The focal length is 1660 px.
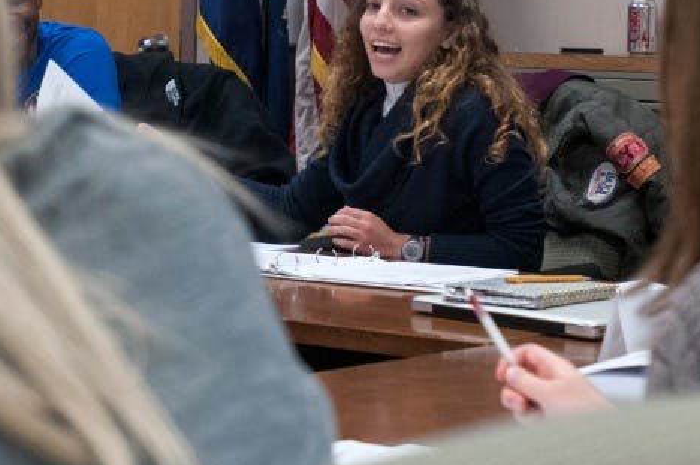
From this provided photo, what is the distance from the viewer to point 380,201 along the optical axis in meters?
3.62

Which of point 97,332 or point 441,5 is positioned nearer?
point 97,332

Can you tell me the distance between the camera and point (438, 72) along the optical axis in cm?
361

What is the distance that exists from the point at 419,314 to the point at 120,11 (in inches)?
150

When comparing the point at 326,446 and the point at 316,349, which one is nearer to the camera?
the point at 326,446

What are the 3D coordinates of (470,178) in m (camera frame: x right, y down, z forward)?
(0.26, -0.12, 3.56)

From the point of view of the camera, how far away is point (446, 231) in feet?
11.8

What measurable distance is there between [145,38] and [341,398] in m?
4.18

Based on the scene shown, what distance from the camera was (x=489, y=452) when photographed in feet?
1.07

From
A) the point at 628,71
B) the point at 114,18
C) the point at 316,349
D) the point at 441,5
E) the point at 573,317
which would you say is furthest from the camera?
the point at 114,18

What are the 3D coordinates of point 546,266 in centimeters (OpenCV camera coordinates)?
(43, 8, 365)

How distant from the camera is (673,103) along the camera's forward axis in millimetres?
1298

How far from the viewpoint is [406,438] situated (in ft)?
5.44

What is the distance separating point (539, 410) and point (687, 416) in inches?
47.1

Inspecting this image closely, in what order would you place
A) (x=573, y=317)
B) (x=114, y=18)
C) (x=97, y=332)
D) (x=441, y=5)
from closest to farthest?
(x=97, y=332) < (x=573, y=317) < (x=441, y=5) < (x=114, y=18)

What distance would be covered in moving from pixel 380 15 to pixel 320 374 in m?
1.79

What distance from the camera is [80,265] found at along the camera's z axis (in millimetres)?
836

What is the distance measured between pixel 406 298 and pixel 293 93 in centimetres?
282

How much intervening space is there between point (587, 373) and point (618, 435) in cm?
150

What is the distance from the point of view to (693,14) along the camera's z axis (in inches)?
49.2

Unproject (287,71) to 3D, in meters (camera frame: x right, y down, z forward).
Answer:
(-0.20, -0.53, 5.43)

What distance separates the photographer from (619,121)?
12.4 feet

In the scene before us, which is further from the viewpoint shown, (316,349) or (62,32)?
(62,32)
